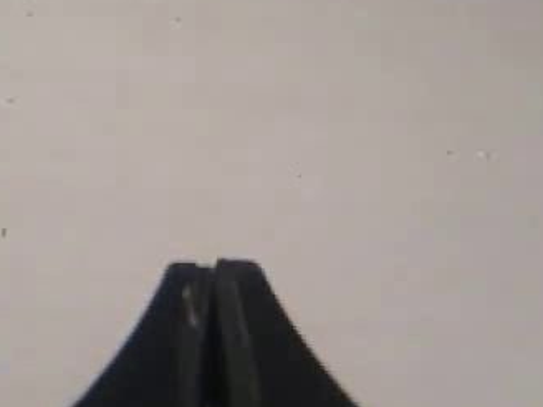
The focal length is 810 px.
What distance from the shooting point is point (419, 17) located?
0.508 metres

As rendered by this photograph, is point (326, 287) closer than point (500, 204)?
Yes

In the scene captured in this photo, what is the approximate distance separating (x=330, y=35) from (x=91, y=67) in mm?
144

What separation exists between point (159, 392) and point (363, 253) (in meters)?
0.280

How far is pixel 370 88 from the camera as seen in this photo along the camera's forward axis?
1.464 feet

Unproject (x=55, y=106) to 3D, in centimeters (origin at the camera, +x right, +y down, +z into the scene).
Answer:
(-10.7, -4.8, 39.7)

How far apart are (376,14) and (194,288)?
0.423 m

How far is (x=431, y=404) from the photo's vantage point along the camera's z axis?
1.020ft

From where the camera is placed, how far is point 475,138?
427 millimetres

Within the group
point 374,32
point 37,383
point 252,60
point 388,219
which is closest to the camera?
point 37,383

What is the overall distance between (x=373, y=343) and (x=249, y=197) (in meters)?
0.087

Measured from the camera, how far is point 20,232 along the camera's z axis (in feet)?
1.105

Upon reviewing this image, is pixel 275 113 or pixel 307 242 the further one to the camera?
pixel 275 113

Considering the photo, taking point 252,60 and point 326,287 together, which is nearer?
point 326,287

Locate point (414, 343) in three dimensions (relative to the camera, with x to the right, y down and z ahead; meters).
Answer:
(0.055, 0.053, 0.329)

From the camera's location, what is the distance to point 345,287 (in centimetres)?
34.3

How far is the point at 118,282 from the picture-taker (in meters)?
0.327

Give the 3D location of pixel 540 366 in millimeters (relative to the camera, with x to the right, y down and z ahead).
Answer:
(102, 61, 332)

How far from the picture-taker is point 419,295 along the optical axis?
34.7 cm

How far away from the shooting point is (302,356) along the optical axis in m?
0.092

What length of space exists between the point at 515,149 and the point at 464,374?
0.481 feet

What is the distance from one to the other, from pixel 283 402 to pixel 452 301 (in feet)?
0.900

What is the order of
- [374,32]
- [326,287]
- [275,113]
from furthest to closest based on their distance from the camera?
[374,32], [275,113], [326,287]
